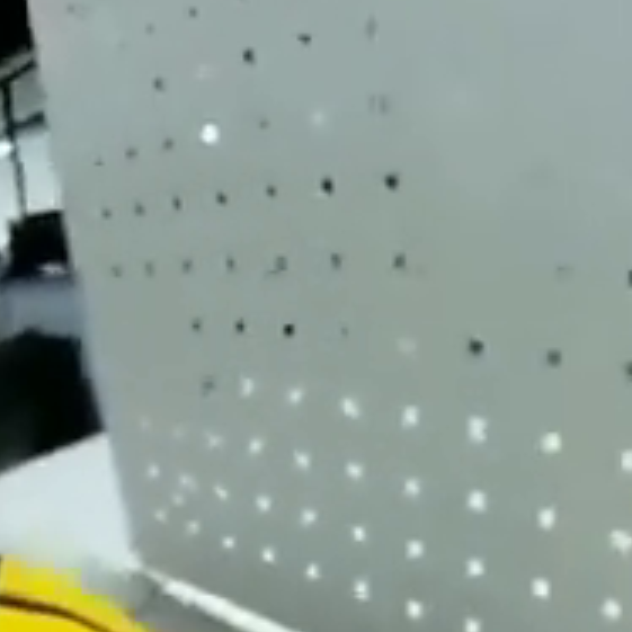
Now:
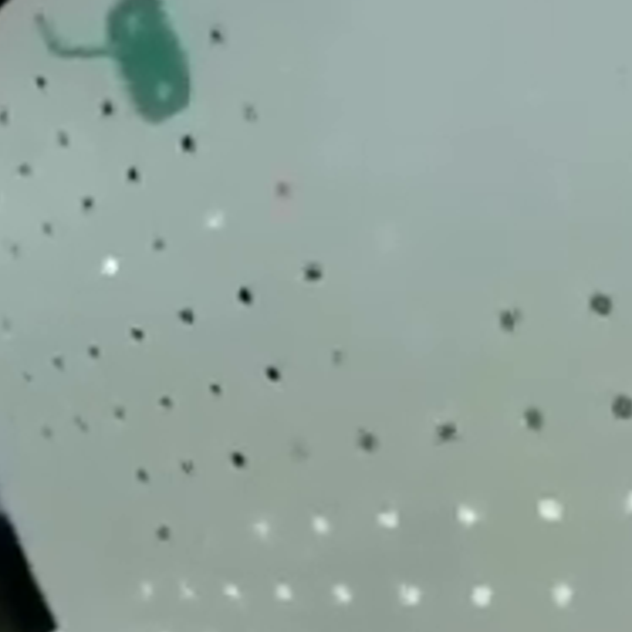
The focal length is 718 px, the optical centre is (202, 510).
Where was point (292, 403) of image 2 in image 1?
[405, 215]
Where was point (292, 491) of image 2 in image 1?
[384, 302]
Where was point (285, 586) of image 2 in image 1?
[353, 398]
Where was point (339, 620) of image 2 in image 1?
[399, 443]
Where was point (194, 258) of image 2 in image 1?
[339, 61]
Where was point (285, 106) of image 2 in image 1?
out of view
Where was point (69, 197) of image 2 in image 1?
out of view
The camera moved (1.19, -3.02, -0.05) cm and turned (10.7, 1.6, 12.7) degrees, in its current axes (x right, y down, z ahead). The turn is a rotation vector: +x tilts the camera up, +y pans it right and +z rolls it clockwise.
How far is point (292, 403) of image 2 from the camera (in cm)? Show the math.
Same point in image 1: (405, 215)
Lens distortion: too large to triangulate
Estimated depth ≈ 22.1 cm
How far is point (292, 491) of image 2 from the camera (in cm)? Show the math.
Same point in image 1: (384, 302)
Lens distortion: too large to triangulate
Estimated depth ≈ 23.6 cm
